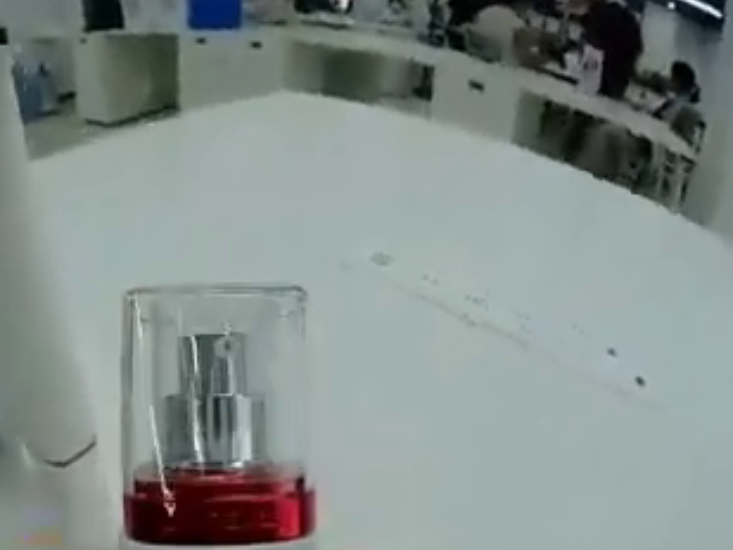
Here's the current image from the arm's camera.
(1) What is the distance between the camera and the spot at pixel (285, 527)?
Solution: Roughly 83 mm from the viewpoint.
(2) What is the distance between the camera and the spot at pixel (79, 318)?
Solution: Roughly 290 mm from the viewpoint.
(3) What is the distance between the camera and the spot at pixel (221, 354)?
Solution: Roughly 89 mm from the viewpoint.
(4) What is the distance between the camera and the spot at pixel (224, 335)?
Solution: Roughly 90 mm from the viewpoint.
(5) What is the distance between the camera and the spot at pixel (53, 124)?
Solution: Roughly 3157 mm from the viewpoint.
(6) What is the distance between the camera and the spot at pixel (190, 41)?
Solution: Roughly 2579 mm from the viewpoint.
